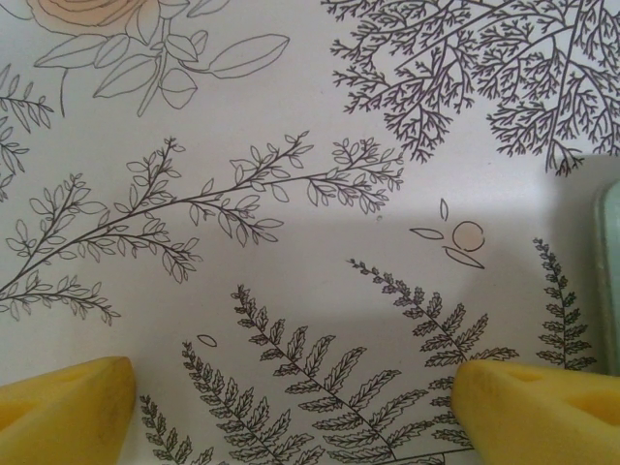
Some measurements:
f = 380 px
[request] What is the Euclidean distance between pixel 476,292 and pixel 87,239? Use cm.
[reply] about 9.7 cm
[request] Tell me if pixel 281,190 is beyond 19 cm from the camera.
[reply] no
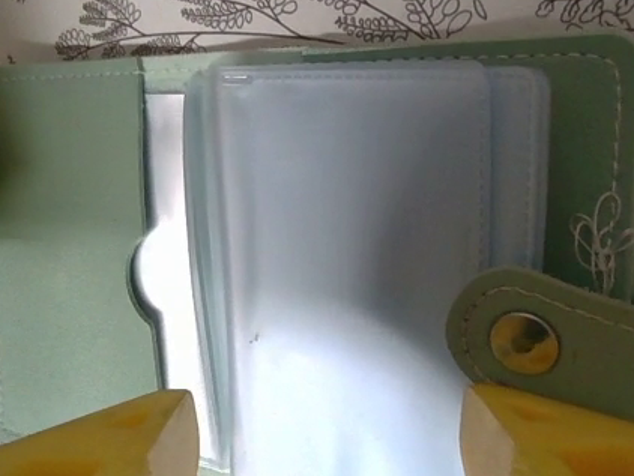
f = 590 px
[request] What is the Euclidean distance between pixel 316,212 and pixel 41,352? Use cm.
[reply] about 10.5 cm
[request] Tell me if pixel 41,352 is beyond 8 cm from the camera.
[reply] yes
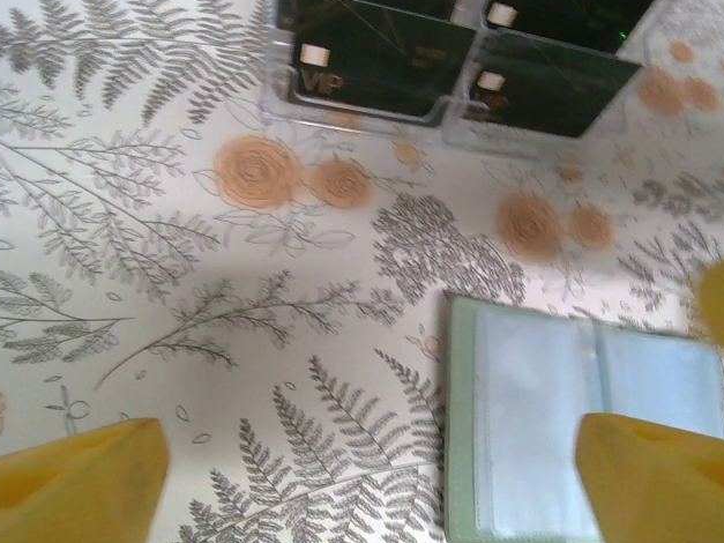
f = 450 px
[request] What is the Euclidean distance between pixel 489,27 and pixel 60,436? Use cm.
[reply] about 26.2 cm
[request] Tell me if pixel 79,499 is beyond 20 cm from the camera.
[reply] no
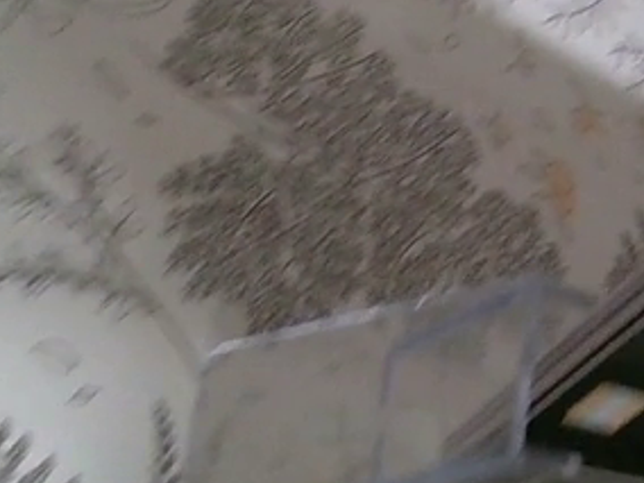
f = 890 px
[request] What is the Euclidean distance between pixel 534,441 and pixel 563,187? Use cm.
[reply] about 14.9 cm
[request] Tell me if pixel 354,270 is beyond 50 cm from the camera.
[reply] no
